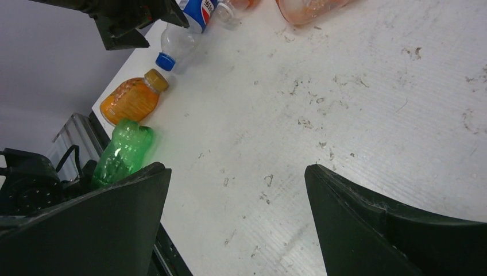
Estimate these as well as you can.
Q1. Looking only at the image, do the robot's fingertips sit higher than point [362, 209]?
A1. yes

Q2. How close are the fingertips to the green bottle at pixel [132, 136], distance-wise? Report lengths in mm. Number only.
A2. 291

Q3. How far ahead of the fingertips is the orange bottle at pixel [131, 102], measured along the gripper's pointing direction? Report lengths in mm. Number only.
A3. 235

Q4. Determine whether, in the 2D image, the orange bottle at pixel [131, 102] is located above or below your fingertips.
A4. above

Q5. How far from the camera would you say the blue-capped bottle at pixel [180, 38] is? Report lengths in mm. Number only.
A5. 439

